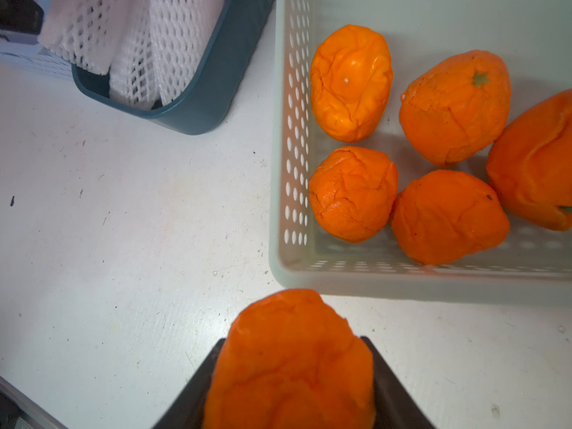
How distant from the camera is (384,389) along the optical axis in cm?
6.5

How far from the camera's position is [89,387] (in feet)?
0.899

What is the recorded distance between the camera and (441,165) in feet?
0.587

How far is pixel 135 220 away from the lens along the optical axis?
0.938 ft

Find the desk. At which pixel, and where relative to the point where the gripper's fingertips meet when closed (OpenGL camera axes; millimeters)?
(113,222), offset (-210, 41, -200)

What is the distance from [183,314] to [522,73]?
0.365 metres

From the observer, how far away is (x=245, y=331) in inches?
2.69

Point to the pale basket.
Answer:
(447, 286)

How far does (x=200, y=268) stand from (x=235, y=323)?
19.5 cm

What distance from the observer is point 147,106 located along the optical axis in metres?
0.249

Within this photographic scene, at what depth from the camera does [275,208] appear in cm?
14.6

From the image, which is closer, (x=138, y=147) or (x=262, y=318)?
(x=262, y=318)

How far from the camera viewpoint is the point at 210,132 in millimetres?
271

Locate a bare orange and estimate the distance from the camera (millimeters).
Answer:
(290,364), 62 millimeters

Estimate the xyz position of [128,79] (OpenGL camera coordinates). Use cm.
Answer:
(-15.3, 12.3, -24.1)

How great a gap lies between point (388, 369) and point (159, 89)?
0.873ft

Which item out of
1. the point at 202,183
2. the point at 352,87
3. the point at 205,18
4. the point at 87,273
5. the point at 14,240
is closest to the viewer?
the point at 352,87

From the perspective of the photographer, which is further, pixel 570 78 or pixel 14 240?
pixel 14 240

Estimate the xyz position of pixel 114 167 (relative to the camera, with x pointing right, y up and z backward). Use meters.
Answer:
(-0.211, 0.054, -0.306)

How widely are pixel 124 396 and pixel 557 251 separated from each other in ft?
1.334
